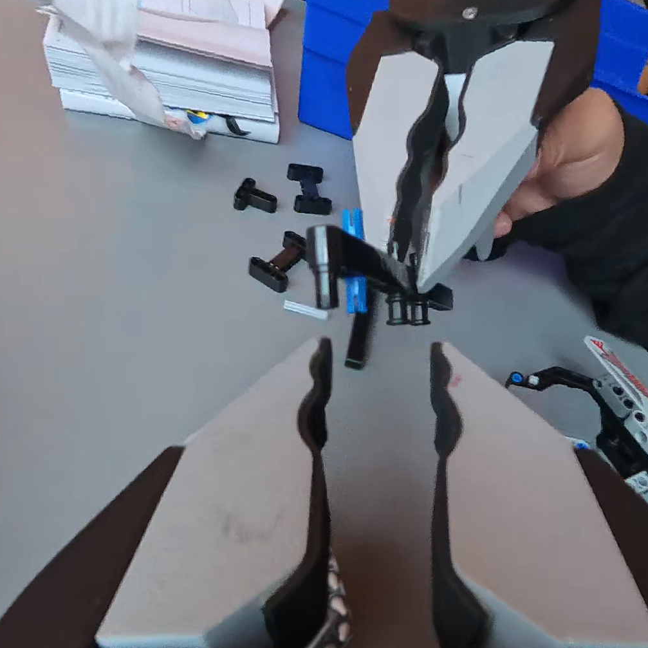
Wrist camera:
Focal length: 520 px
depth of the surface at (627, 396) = 24 cm
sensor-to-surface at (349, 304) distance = 14 cm
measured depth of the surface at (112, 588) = 7 cm
